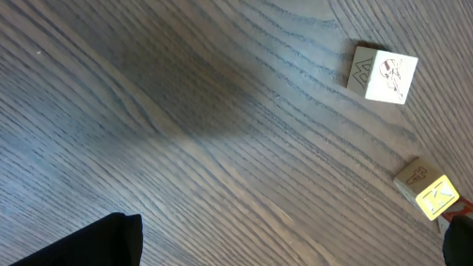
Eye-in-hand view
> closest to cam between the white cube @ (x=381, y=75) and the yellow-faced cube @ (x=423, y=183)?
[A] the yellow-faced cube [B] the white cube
B
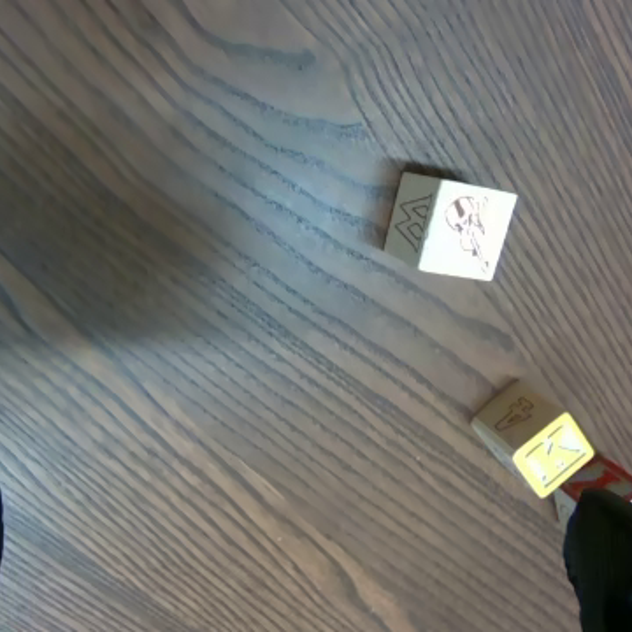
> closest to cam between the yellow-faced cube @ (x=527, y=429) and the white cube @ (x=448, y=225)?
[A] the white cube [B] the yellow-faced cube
A
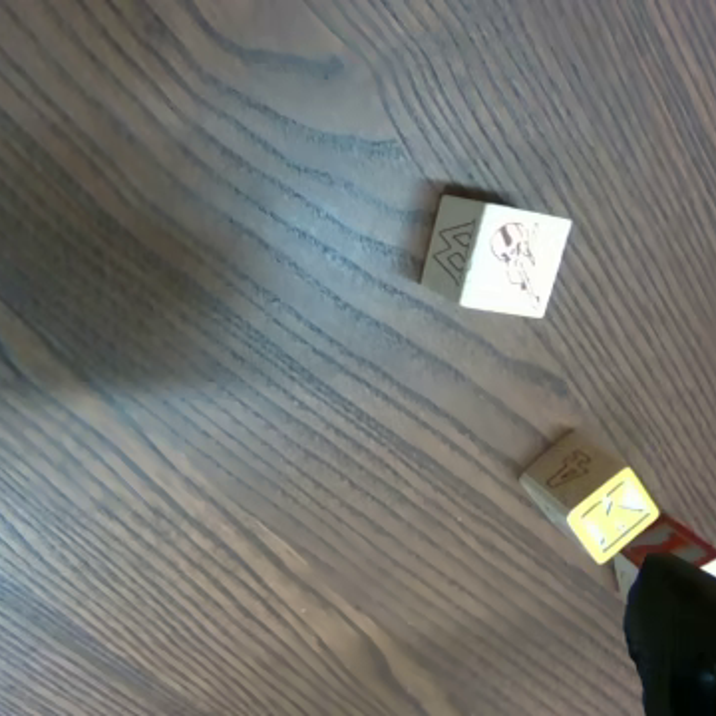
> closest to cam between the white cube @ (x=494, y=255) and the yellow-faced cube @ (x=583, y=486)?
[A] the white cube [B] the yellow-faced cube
A
